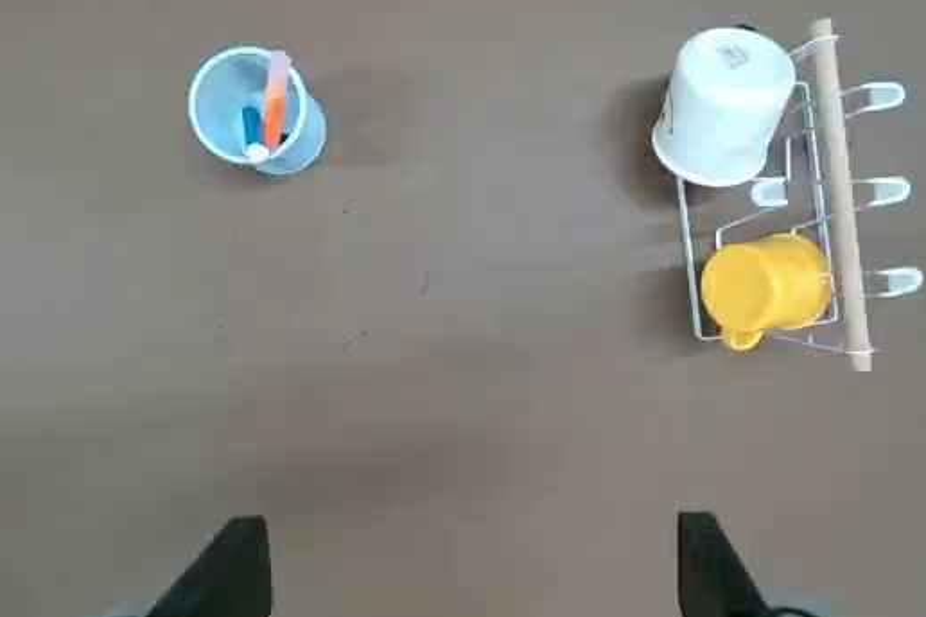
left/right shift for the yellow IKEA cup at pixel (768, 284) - right 18 cm
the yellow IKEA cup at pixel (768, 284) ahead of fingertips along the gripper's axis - 34 cm
